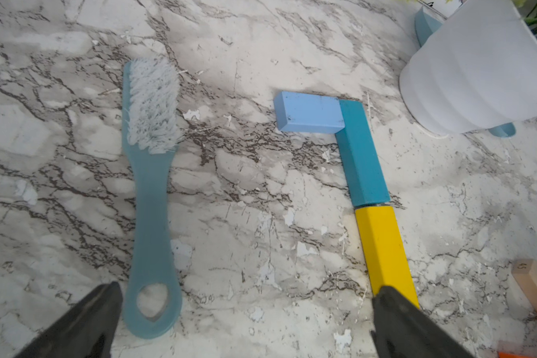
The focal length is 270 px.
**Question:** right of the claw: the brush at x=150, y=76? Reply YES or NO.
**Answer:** NO

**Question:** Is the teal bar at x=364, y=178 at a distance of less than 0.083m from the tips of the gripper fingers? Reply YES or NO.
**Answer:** NO

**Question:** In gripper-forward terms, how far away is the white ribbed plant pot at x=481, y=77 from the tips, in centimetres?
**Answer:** Approx. 16.9cm

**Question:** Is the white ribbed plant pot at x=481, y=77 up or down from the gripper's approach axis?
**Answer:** Up

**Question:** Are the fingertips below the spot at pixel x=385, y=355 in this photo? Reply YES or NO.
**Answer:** NO

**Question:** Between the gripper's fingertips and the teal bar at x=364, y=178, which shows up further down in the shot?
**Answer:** The gripper's fingertips

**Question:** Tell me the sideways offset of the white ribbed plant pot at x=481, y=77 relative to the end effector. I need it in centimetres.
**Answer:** Right 20.7cm

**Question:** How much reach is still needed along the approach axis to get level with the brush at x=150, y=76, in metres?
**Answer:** Approx. 0.121m

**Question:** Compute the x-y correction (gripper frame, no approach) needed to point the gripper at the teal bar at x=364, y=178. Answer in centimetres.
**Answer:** Right 10.2cm / down 3.7cm

